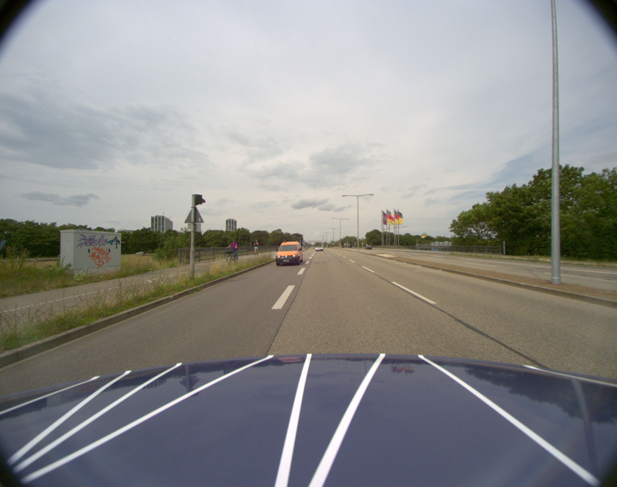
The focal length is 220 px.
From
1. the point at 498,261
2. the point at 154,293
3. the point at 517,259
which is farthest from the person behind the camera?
the point at 517,259

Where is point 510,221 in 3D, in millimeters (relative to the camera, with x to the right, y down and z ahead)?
(23695, -2937, 25623)

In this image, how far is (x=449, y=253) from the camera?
3098cm

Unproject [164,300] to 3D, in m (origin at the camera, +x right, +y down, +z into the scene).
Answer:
(-4.23, 1.60, 6.31)

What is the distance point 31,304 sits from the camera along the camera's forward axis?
586cm

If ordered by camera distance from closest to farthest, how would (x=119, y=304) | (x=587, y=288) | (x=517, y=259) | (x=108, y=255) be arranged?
1. (x=119, y=304)
2. (x=587, y=288)
3. (x=108, y=255)
4. (x=517, y=259)

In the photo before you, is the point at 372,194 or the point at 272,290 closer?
the point at 272,290

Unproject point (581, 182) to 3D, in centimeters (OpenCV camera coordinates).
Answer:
(2661, -616, 2119)

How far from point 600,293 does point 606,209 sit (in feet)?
74.5

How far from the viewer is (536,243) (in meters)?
23.9

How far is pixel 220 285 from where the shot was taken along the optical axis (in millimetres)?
9223

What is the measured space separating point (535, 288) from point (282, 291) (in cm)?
802

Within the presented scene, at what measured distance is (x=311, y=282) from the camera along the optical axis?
937cm

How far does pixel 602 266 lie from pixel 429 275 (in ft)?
55.2

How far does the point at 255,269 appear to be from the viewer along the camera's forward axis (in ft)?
47.2

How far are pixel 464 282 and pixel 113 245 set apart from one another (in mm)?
16191

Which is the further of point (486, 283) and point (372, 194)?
point (372, 194)

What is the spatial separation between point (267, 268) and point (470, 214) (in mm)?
30624

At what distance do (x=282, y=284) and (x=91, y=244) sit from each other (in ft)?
29.4

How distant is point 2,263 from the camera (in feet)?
27.3

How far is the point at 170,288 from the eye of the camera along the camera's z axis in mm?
7136

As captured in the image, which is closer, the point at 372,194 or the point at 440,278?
the point at 440,278

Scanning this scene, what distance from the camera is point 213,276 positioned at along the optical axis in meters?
10.0
